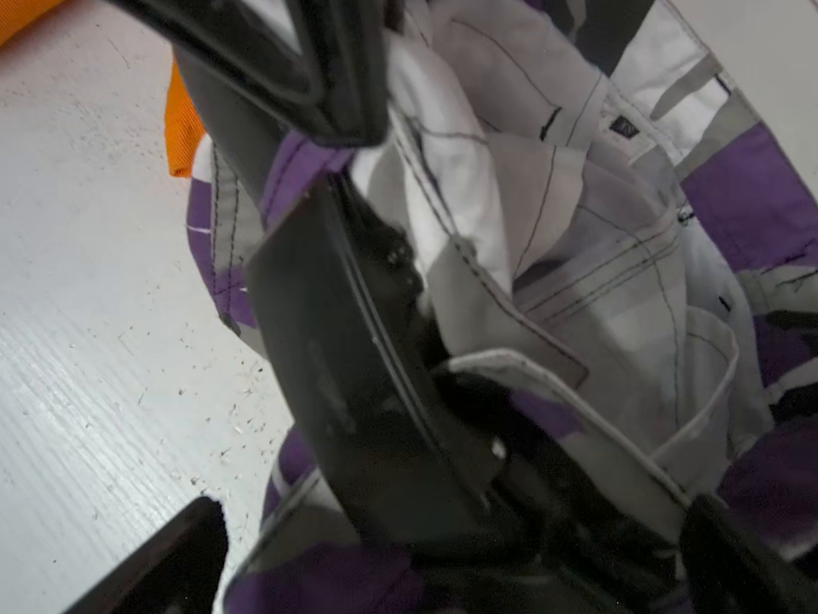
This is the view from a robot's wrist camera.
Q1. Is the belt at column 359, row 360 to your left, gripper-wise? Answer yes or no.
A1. Yes.

